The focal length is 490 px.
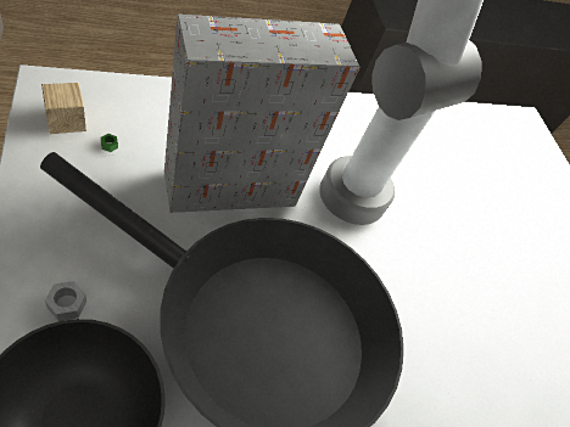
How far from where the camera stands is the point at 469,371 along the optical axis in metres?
0.541

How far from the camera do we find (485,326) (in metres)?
0.581

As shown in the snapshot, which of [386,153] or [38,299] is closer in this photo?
[38,299]

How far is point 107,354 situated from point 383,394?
25.6cm

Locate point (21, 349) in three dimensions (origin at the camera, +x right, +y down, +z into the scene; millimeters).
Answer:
(-221, 114, 393)

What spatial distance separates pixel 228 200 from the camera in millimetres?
567

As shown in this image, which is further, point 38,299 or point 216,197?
point 216,197

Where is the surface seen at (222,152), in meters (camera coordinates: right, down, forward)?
(-0.064, -0.062, 0.497)

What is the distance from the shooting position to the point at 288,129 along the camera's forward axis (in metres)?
0.494

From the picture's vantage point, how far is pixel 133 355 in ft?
1.388

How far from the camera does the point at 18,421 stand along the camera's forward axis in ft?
1.272

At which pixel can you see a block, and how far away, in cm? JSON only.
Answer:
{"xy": [63, 107], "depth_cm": 55.7}

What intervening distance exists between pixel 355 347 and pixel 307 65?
287mm

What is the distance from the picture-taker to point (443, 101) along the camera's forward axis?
0.479m

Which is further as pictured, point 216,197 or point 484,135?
point 484,135

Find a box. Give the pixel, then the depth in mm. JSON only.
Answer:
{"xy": [251, 110], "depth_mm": 459}

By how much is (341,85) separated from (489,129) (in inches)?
17.25

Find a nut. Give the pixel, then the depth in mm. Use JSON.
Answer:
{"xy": [61, 292], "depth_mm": 462}

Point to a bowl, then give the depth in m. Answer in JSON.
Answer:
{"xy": [67, 414], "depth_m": 0.406}

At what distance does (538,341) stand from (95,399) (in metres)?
0.494

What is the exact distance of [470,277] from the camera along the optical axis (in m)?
0.619
